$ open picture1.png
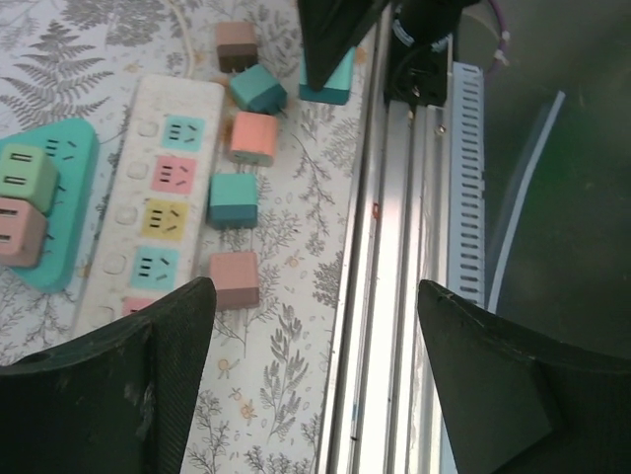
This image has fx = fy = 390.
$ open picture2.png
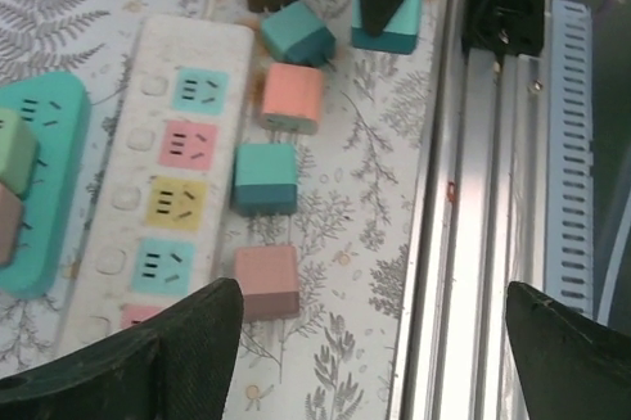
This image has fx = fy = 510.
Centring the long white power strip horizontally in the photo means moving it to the right.
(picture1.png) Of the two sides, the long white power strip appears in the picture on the left.
